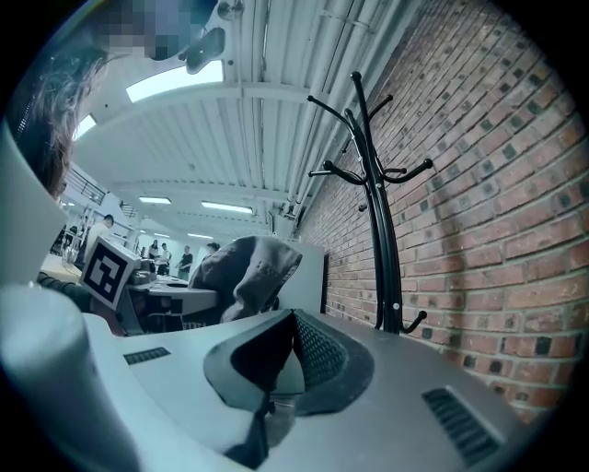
What distance is pixel <179, 222> from the camera at? (Unit: m)
=> 3.42 metres
How far away from the viewer does pixel <179, 300> sit? (Unit: m)
=> 0.14 metres
So how far away from us is pixel <421, 215> in this picture? (Unit: m)
=> 0.43 metres
Quick one: depth of pixel <276, 182>? (Unit: m)
=> 2.56 metres
Camera distance of pixel <350, 159>? (Unit: m)
=> 1.15 metres
From this vantage point, how far off is pixel <257, 147>? (Unit: m)
=> 1.83 metres
